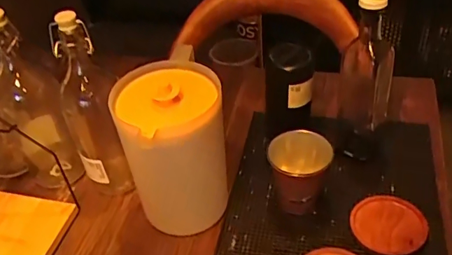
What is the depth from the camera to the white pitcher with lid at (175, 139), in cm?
64.9
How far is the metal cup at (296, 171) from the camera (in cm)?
68.3
